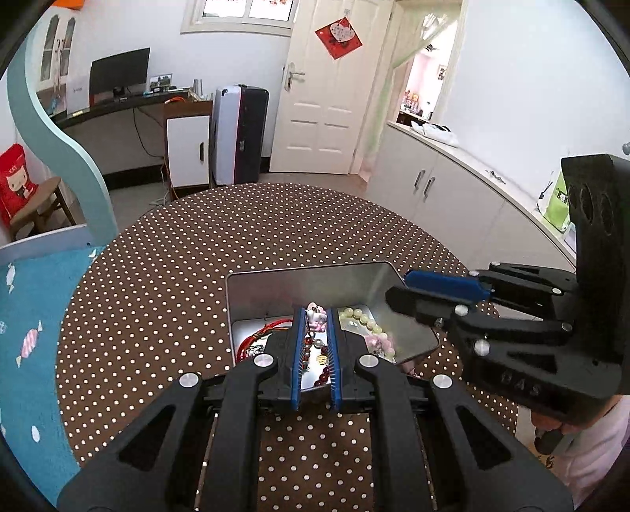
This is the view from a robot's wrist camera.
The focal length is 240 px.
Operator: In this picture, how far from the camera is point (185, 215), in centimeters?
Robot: 31.2 cm
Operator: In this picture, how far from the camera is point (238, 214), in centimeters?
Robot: 33.5 cm
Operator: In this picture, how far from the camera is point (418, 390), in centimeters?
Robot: 6.6 cm
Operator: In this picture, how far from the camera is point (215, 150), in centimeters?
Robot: 143.3 cm
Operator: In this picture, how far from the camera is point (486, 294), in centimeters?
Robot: 11.8 cm
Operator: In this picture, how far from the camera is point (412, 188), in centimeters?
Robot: 107.7 cm
